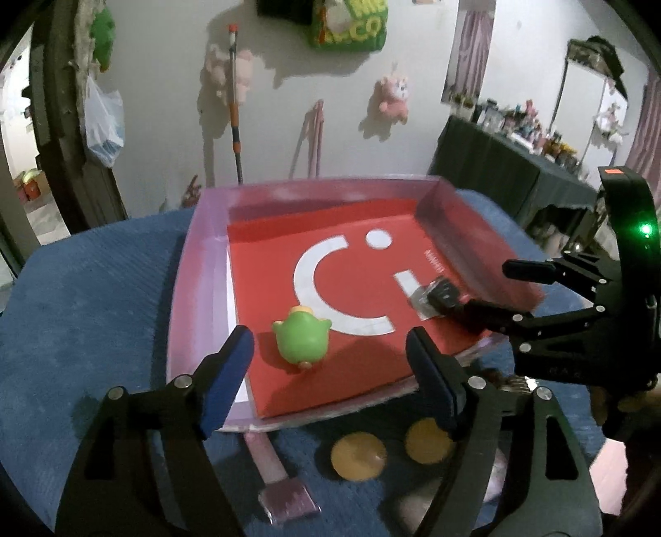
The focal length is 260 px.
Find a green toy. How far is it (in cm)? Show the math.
Pixel: (301, 336)
Edges: (276, 321), (327, 352)
Apparent size = sqrt((327 - 276)^2 + (352 - 321)^2) = 60 px
Actual size ≈ 4.6 cm
Depth = focal length * actual size / apparent size = 260 * 4.6 / 60 = 19.9 cm
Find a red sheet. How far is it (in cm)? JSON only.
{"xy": [354, 278], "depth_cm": 27.1}
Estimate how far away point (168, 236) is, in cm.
29.3
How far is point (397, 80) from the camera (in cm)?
94.7
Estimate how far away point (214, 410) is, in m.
0.068
